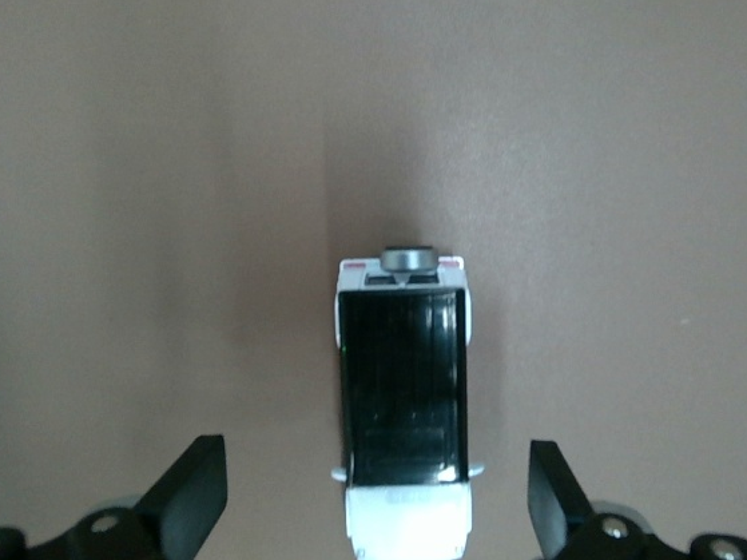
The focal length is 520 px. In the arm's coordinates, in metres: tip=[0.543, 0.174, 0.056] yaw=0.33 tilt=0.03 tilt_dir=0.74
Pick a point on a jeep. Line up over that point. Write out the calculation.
Jeep: at (402, 409)
Where the gripper would land: (383, 429)
Error right in the picture ~ 0.007 m
Error up in the picture ~ 0.007 m
Picture right, in the arm's axes = (cos(yaw), sin(yaw)) = (cos(0.33), sin(0.33)) = (0.946, 0.324)
Picture up, in the arm's axes = (-sin(yaw), cos(yaw)) = (-0.324, 0.946)
Move = error right * picture right + error up * picture up = 0.007 * (0.946, 0.324) + 0.007 * (-0.324, 0.946) = (0.004, 0.009) m
Target = tip + move = (0.543, 0.174) + (0.004, 0.009) = (0.547, 0.183) m
Distance to move = sqrt(0.004**2 + 0.009**2) = 0.010 m
Lined up already (within 0.02 m)? 0.010 < 0.02, so yes
